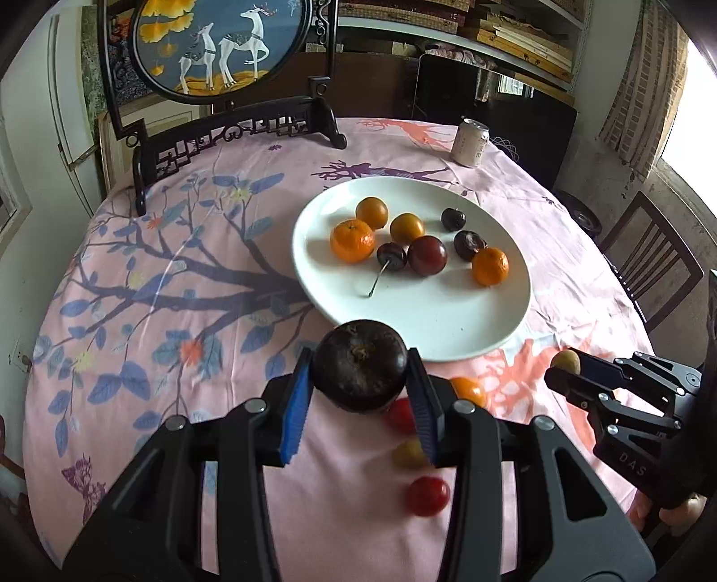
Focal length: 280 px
Depth of the white plate at (448, 331) from the viewer? Answer in a sentence.
Answer:
The range from the camera to the white plate at (448, 331) is 23.9 cm.
What is the depth value of the passion fruit at (360, 373)? Answer in a sentence.
Answer:
In camera coordinates, the passion fruit at (360, 373) has a depth of 10.4 cm.
Check: the worktop at (135, 314) nearer than 10 cm to camera? True or false?
Answer:
false
distance from camera to the point at (224, 185)? Answer in a sentence.
Answer:
The camera is separated from the point at (224, 185) by 35.7 cm.
From where the camera stands, is the point at (174, 132) or the point at (507, 336) closer? Answer in a sentence.
Answer:
When the point at (174, 132) and the point at (507, 336) are compared by distance to the camera, the closer is the point at (507, 336).
